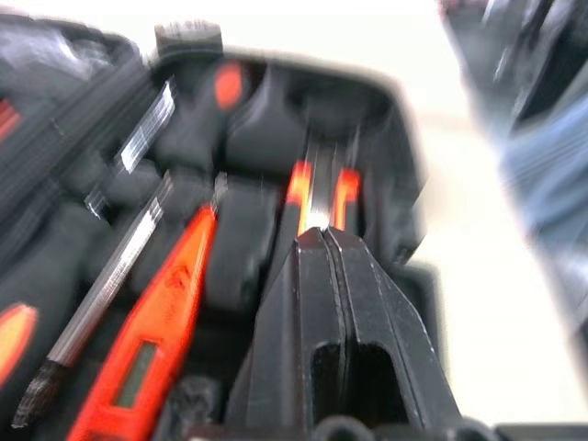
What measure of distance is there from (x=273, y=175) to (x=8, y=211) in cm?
9.6

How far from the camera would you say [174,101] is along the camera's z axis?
0.156m

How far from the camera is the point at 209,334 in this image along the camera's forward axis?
93 millimetres

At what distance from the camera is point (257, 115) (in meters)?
0.156

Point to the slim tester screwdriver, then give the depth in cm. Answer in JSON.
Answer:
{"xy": [152, 353], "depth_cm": 8.1}

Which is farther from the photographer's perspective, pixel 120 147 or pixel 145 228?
pixel 120 147

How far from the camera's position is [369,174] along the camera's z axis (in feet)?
0.460

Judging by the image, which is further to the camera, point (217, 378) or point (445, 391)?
point (217, 378)

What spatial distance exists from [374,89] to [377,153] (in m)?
0.042

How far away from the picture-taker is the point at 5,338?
0.104 meters

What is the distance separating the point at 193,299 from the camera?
0.307ft

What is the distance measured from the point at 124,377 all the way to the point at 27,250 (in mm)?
74

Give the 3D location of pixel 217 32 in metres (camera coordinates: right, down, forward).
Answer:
(-0.038, -0.094, 0.178)

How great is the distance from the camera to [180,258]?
10.2 cm

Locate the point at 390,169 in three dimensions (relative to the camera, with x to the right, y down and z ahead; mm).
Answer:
(36, -20, 137)

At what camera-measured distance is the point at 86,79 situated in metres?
0.168

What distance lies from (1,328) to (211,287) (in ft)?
0.209

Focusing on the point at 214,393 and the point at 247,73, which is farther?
the point at 247,73
